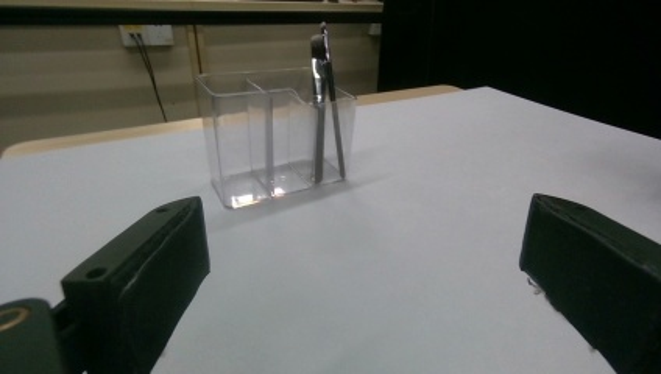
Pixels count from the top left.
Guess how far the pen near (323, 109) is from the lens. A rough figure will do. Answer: Its depth is about 29 centimeters.
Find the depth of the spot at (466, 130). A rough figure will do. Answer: About 49 centimeters from the camera.
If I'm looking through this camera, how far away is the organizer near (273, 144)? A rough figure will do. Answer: Close to 28 centimeters.
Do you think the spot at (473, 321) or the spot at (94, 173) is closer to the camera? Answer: The closer one is the spot at (473, 321).
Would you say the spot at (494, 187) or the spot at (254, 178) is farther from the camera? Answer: The spot at (494, 187) is more distant.
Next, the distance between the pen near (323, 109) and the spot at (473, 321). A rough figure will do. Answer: Estimated: 19 centimeters.
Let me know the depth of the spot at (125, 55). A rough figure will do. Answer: About 123 centimeters from the camera.
